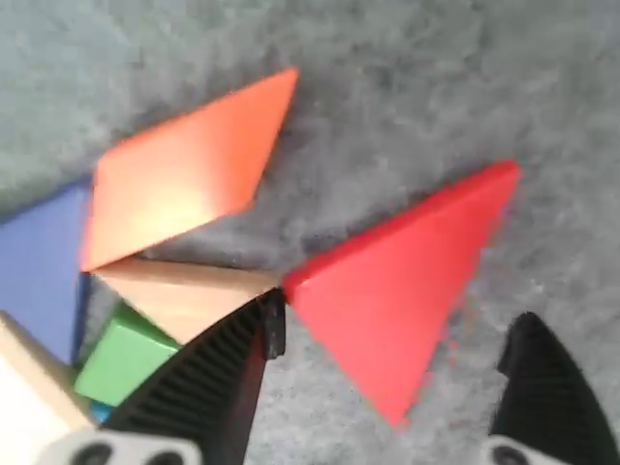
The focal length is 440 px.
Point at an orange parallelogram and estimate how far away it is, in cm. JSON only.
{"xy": [190, 171], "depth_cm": 10.1}
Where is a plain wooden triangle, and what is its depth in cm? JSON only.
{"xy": [184, 297], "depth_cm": 12.4}
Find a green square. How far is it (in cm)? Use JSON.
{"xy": [132, 348], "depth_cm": 13.4}
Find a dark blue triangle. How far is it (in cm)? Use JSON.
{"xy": [42, 280], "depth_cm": 12.3}
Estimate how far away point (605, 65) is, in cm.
9.6
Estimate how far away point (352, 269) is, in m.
0.116
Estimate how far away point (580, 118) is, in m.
0.102
